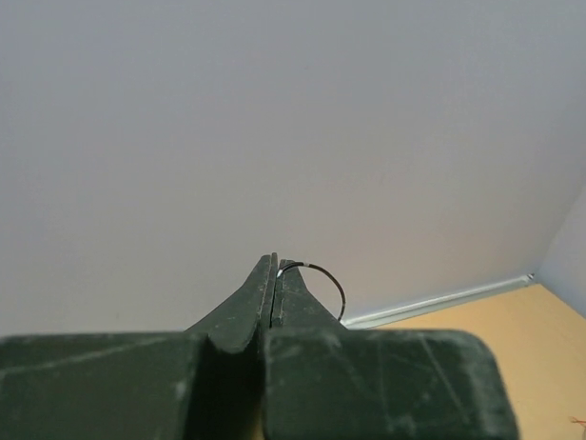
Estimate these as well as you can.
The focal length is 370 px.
depth reading for the spot at [534, 417]: 622 millimetres
farther from viewpoint the spot at [102, 254] vs the spot at [21, 175]: the spot at [102, 254]
the spot at [48, 22] camera distance: 361 millimetres
the spot at [174, 127] camera depth: 457 millimetres
the spot at [154, 270] distance from viewpoint: 560 millimetres
direct distance the spot at [21, 175]–the spot at [534, 417]: 843 millimetres
